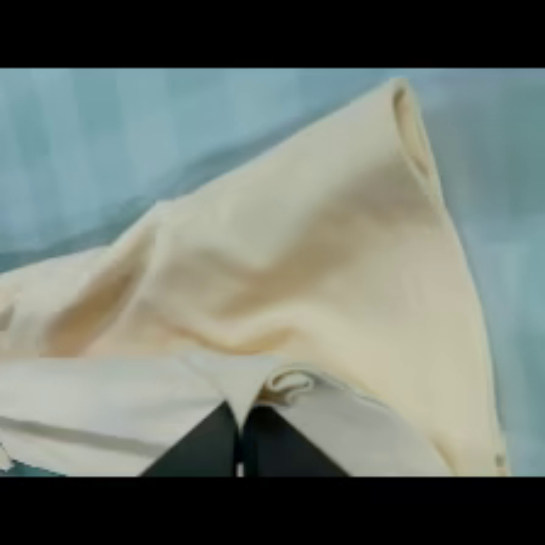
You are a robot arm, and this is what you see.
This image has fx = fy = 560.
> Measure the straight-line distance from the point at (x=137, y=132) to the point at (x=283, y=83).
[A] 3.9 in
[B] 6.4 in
A
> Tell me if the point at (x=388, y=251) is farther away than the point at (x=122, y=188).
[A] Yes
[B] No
B
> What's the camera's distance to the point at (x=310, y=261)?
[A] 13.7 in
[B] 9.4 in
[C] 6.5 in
B
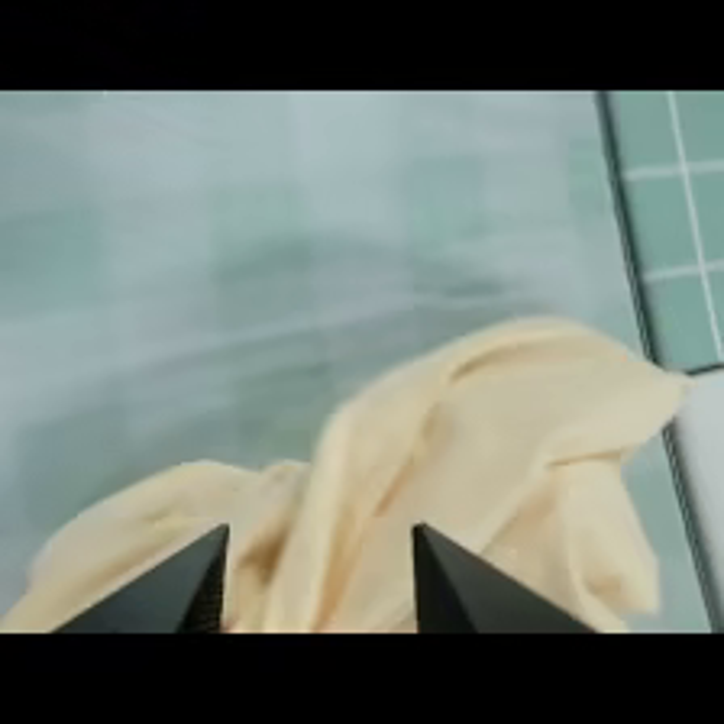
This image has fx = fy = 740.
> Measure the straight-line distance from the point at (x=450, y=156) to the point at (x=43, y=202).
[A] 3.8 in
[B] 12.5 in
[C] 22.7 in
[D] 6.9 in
D
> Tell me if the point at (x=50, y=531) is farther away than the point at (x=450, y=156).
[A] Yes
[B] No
B
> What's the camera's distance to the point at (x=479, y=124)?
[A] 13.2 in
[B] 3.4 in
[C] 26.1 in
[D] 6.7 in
A
